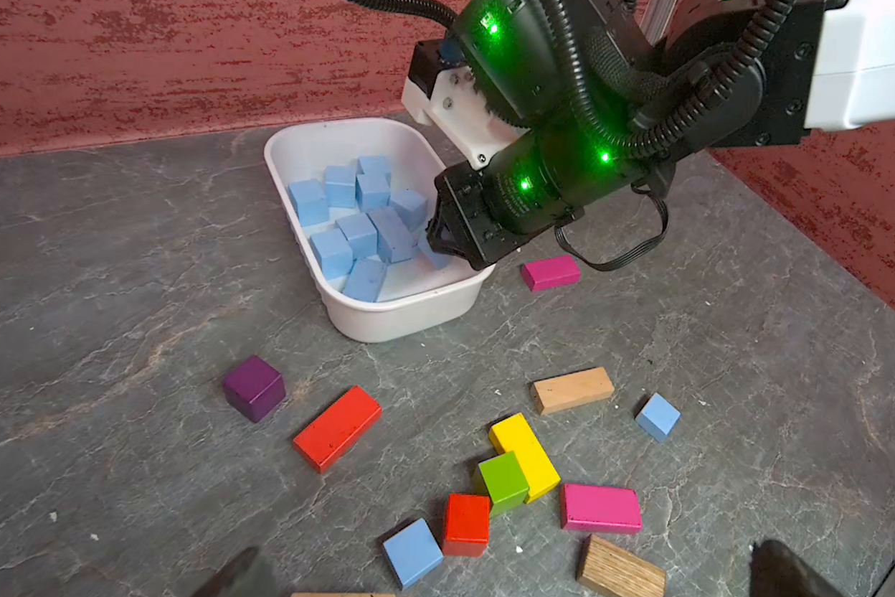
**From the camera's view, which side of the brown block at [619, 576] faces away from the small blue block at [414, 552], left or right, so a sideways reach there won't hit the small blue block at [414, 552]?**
right

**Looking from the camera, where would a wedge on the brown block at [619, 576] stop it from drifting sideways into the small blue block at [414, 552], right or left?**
left

